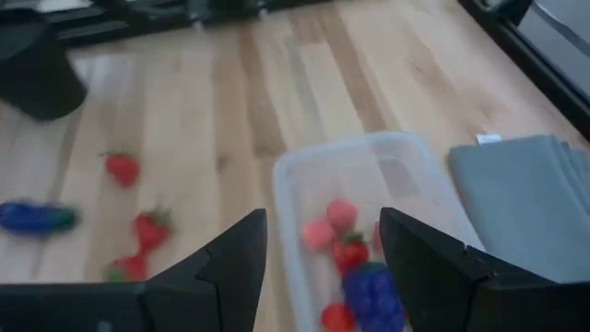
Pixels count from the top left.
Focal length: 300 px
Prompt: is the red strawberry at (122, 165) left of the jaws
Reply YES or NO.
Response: YES

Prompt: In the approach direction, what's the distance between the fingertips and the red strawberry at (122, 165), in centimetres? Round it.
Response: about 20 centimetres

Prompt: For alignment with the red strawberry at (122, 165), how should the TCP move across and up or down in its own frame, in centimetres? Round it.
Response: left 20 centimetres, down 5 centimetres

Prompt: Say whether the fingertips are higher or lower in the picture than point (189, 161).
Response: lower

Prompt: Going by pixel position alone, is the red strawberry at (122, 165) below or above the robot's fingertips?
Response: above

